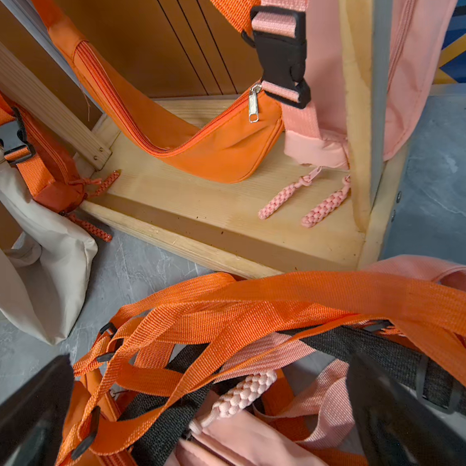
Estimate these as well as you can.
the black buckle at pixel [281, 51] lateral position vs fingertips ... right by 4.6 centimeters
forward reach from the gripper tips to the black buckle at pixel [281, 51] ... 15.0 centimeters
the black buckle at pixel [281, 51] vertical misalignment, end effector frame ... up by 9.3 centimeters
